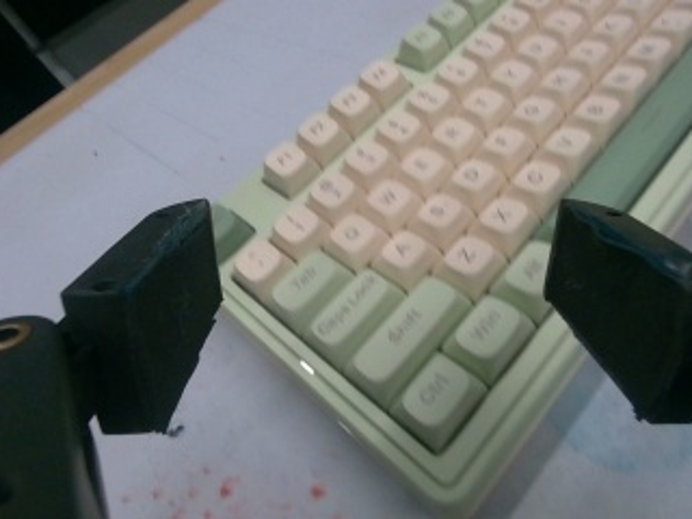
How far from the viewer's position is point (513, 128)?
174mm

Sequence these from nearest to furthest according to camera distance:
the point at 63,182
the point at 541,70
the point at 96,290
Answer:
1. the point at 96,290
2. the point at 541,70
3. the point at 63,182

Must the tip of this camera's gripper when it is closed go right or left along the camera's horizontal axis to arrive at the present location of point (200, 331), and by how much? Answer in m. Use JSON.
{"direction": "left", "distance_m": 0.037}

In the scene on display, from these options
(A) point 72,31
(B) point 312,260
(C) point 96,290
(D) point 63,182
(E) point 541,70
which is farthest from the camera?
(A) point 72,31

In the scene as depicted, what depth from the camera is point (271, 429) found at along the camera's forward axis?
0.538 feet

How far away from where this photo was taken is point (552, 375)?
5.04 inches

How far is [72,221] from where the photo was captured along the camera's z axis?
0.895 feet

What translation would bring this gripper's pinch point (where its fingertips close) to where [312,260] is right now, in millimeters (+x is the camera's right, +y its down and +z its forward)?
(-19, 5, 52)

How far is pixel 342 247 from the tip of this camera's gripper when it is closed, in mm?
53

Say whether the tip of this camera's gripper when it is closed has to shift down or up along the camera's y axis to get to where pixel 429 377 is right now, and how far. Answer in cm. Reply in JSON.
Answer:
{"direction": "down", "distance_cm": 3.7}

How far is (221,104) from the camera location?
11.78 inches

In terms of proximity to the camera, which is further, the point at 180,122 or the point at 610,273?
the point at 180,122

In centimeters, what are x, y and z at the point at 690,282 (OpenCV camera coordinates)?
(5.2, 0.3, 6.9)

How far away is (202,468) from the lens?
16.3cm

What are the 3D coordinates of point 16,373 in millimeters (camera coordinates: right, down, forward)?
(-44, 15, 64)

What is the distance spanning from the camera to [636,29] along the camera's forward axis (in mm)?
185

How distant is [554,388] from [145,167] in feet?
0.825

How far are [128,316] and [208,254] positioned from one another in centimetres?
3.0

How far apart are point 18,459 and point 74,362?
20 mm

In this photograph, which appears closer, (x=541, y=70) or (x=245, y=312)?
(x=245, y=312)

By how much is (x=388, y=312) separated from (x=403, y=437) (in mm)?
37

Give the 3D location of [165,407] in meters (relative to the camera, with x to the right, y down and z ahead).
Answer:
(-0.030, 0.025, 0.080)

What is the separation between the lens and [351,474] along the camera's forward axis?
0.147 meters

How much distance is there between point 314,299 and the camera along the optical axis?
6.00 inches

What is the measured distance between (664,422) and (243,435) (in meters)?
0.131

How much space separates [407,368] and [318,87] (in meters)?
0.200

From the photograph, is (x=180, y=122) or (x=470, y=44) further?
(x=180, y=122)
